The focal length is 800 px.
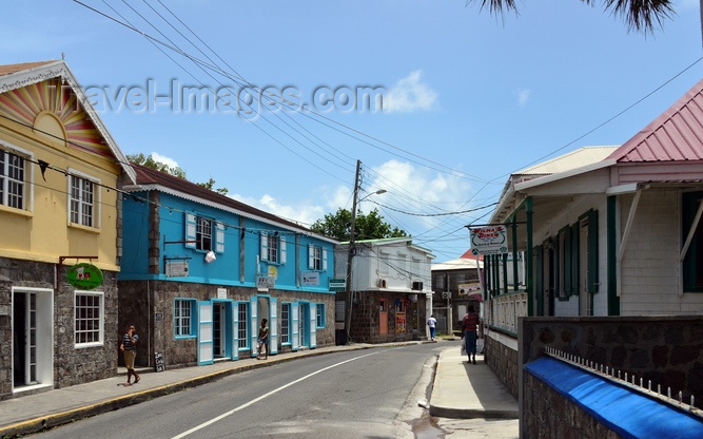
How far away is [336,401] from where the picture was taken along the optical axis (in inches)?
640

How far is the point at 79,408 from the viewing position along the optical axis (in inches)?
604

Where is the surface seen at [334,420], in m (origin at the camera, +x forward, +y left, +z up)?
(13.47, 0.28, -3.37)

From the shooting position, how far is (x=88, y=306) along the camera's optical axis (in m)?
20.8

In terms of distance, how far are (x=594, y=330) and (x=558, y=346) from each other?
0.49 metres

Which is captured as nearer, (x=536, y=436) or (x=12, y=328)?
(x=536, y=436)

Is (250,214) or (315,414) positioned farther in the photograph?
(250,214)

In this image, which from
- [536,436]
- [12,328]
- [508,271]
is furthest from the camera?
[508,271]

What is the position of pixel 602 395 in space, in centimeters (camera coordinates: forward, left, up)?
(574, -180, -126)

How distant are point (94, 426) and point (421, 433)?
566 cm

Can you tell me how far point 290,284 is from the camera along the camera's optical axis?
1450 inches

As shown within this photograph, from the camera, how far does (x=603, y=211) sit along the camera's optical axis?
45.7ft

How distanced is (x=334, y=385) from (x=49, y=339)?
6811mm

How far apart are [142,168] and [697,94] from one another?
62.1 feet

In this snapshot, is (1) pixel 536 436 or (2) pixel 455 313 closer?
(1) pixel 536 436

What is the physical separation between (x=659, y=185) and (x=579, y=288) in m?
4.48

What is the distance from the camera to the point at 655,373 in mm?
9744

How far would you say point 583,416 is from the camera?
592 cm

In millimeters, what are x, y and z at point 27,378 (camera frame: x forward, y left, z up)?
(18251, 7351, -3603)

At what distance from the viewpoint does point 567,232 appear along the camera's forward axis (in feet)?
58.3

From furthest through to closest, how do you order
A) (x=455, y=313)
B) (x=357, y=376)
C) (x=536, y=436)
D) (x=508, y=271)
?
(x=455, y=313) > (x=508, y=271) > (x=357, y=376) > (x=536, y=436)

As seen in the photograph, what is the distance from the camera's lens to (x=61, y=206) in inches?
766

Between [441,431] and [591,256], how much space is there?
4259mm
